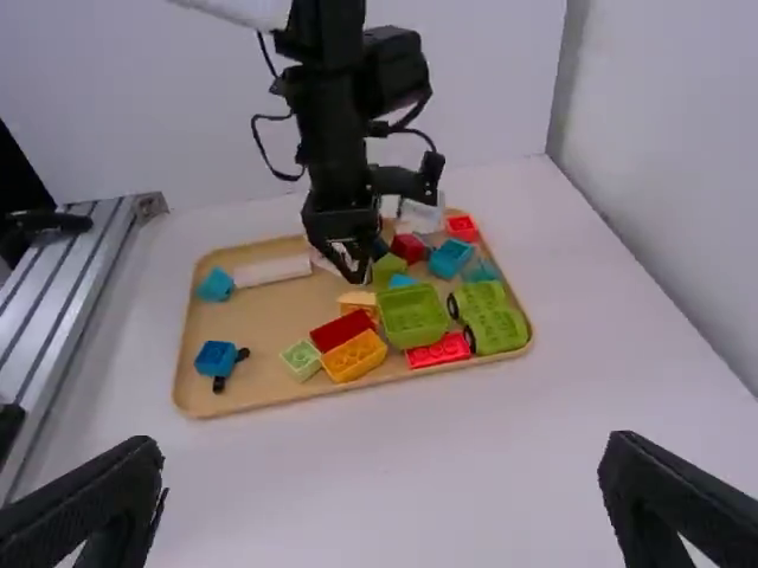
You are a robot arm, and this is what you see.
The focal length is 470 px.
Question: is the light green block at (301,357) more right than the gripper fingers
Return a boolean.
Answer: false

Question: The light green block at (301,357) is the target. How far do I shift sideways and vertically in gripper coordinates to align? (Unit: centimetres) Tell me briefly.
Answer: You'd move 8.3 cm left and 19.7 cm down.

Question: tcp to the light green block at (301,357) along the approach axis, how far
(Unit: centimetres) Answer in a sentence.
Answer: The approach depth from the fingertips to the light green block at (301,357) is about 32.5 cm.

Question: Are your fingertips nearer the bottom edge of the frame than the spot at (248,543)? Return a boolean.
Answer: False.

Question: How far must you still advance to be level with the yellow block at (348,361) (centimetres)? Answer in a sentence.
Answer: Looking down the gripper's axis, the fingertips are behind the yellow block at (348,361) by 31.8 cm.

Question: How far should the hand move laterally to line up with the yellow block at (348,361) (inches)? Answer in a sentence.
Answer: The lateral offset of the yellow block at (348,361) from the gripper fingertips is 1.3 in left.

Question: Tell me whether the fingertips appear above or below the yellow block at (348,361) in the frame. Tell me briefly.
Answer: The fingertips appear below the yellow block at (348,361) in the frame.

